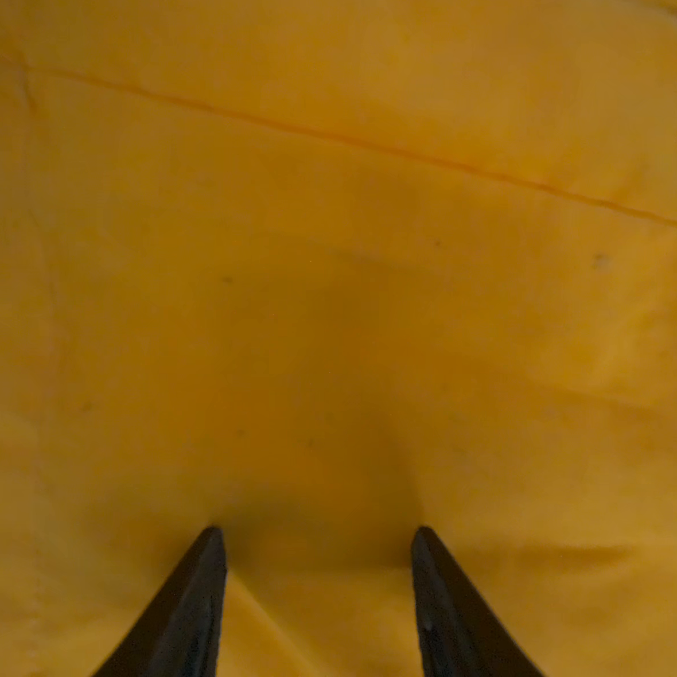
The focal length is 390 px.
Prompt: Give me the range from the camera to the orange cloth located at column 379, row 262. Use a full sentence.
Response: The camera depth at the orange cloth is 8.6 centimetres.

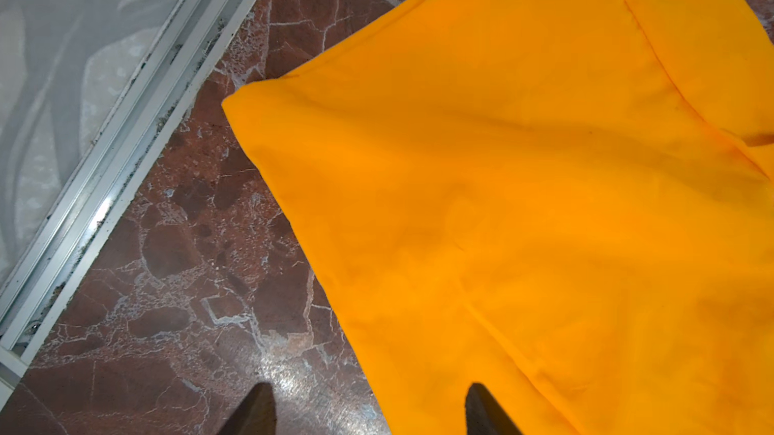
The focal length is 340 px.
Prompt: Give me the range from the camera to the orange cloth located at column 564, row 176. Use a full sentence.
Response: The camera depth at the orange cloth is 19.5 centimetres.

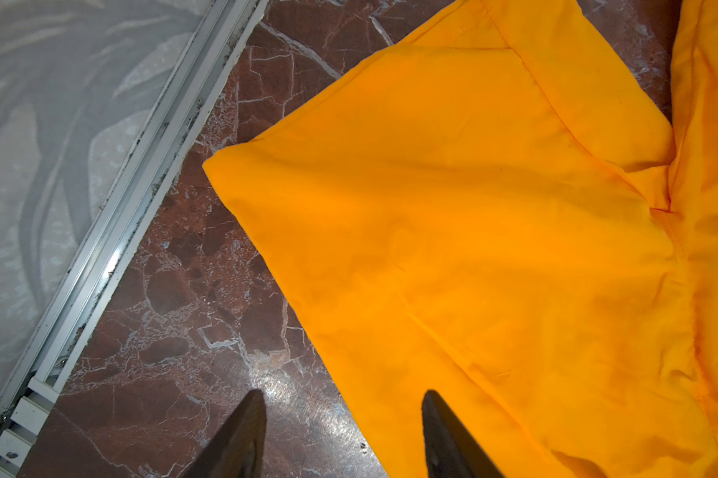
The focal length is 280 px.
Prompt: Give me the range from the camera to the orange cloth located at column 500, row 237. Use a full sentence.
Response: The camera depth at the orange cloth is 20.4 centimetres.

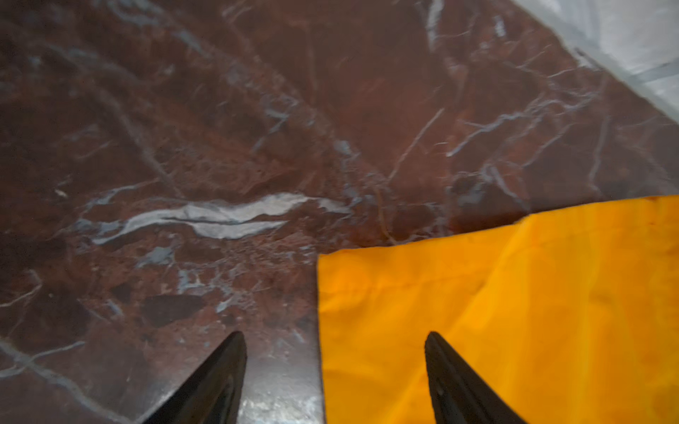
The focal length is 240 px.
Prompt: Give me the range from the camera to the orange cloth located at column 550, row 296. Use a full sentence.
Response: The camera depth at the orange cloth is 17.5 centimetres.

